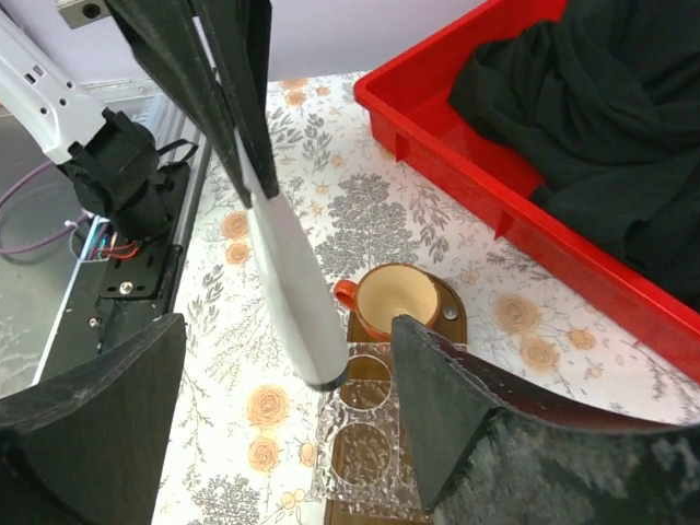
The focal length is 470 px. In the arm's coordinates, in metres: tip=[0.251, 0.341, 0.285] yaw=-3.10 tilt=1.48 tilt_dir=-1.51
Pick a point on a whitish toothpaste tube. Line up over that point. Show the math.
Whitish toothpaste tube: pixel (294, 296)
Going straight down, the gripper lands at: (343, 454)
Error right in the image ≈ 0.000 m
Error up in the image ≈ 0.018 m
Image right, in the arm's axes = (cos(yaw), sin(yaw)) = (cos(-3.10), sin(-3.10)) = (-0.999, -0.042)
Image up, in the arm's axes = (-sin(yaw), cos(yaw)) = (0.042, -0.999)
Move = error right × image right + error up × image up = 0.000 × (-0.999, -0.042) + 0.018 × (0.042, -0.999) = (0.001, -0.018) m
New position = tip + move = (0.251, 0.341) + (0.001, -0.018) = (0.252, 0.323) m
Distance to move = √(0.001² + (-0.018)²) = 0.018 m
Already lined up (within 0.02 m)? 0.018 < 0.02, so yes
